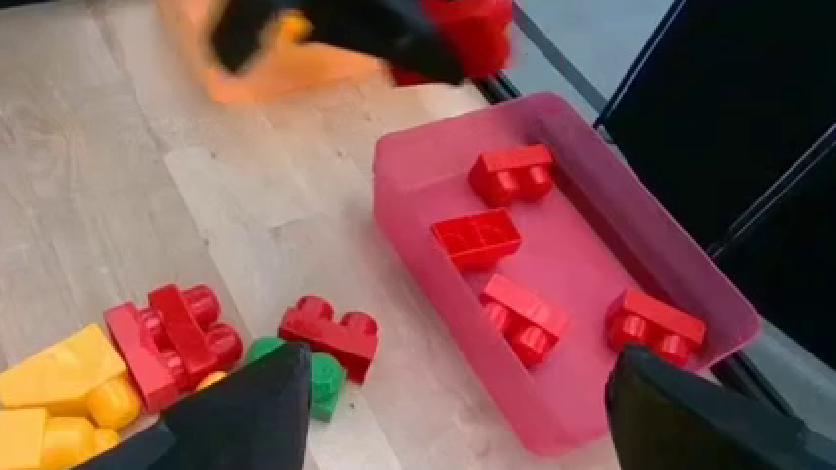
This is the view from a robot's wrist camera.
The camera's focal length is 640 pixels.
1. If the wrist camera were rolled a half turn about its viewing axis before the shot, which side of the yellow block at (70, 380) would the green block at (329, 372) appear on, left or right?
left
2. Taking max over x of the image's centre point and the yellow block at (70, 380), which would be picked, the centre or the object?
the centre
